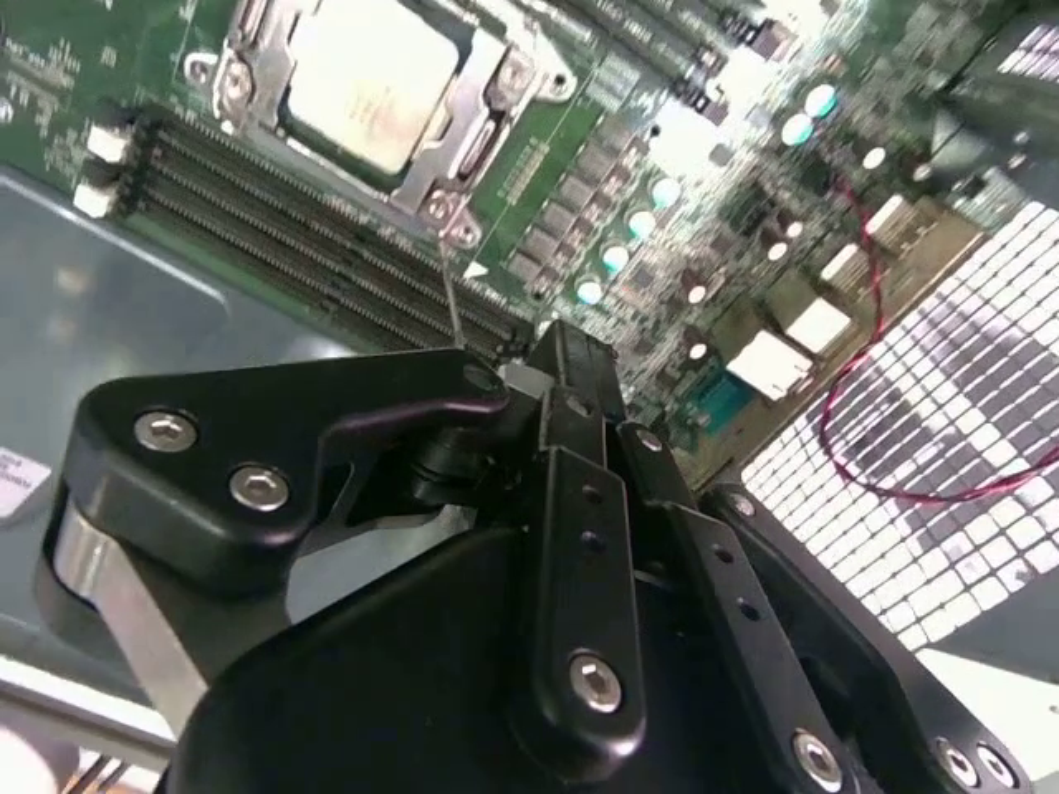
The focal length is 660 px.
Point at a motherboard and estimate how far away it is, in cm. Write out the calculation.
Pixel: (664, 174)
Edge pixels: (151, 241), (983, 241)
Size in pixels = 983 − 151 = 832 px
Actual size ≈ 26.3 cm
Distance from the camera = focal length × actual size ÷ size in pixels = 660 × 26.3 ÷ 832 = 20.9 cm
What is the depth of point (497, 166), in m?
0.211
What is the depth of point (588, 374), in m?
0.144
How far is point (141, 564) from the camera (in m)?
0.069
